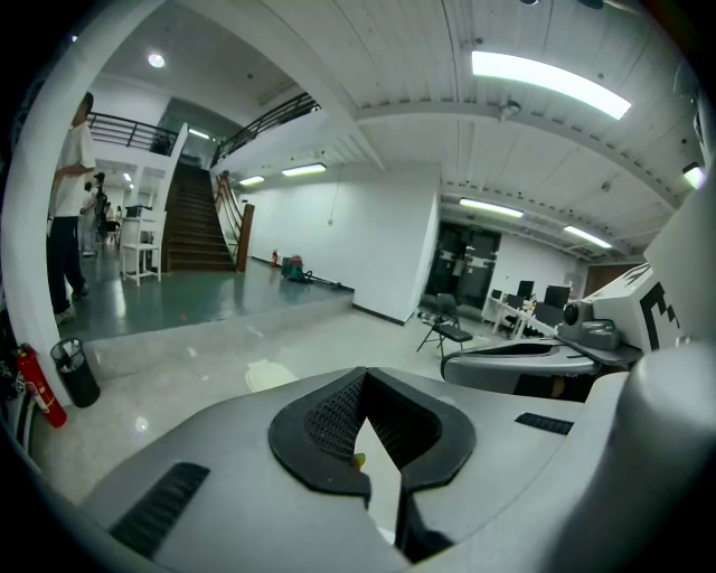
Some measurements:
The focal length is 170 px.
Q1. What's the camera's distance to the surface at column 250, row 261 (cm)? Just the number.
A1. 404.0

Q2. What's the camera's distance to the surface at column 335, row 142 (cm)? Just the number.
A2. 236.8

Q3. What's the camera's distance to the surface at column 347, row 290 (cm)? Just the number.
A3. 322.4

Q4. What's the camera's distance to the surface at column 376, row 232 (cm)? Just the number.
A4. 291.9

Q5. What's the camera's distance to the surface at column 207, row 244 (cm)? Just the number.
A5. 247.6

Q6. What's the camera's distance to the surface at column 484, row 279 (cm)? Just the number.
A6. 413.0

